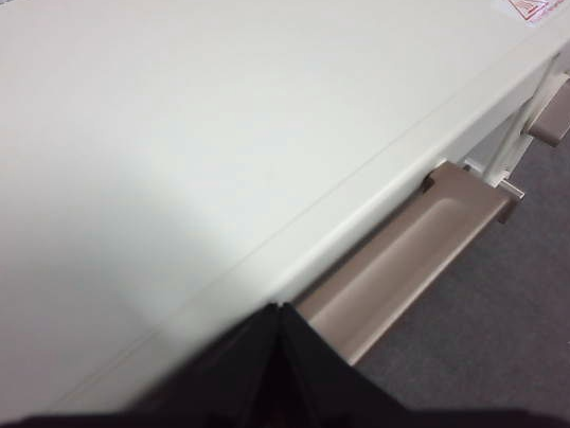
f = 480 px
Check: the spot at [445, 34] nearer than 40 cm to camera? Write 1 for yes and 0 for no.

1

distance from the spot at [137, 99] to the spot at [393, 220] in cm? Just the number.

10.0

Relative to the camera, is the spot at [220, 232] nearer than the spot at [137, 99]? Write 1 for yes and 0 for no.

1

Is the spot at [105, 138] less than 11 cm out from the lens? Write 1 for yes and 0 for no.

0

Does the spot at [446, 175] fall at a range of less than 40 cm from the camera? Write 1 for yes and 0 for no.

1

